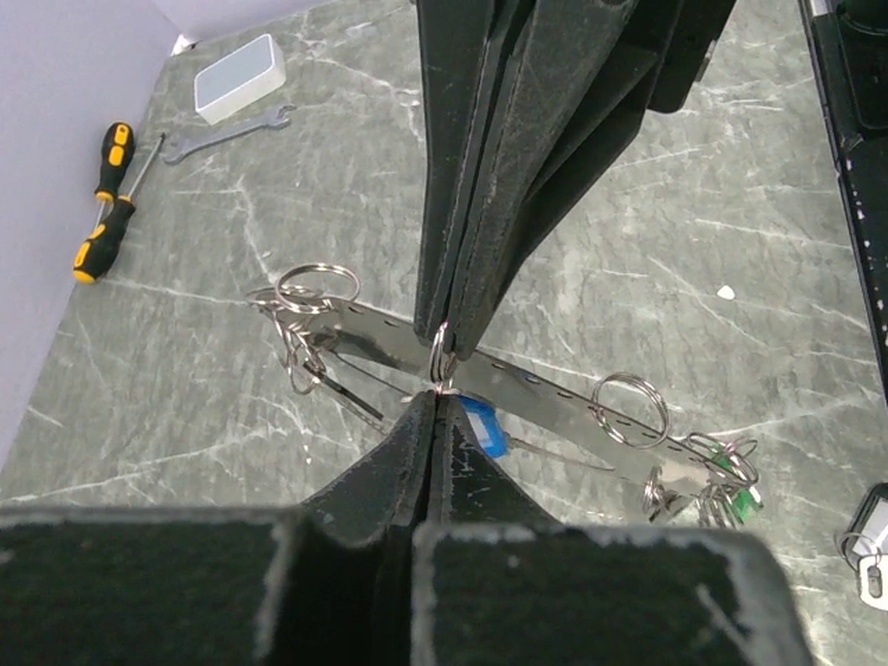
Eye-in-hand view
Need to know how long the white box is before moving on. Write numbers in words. Eleven centimetres.
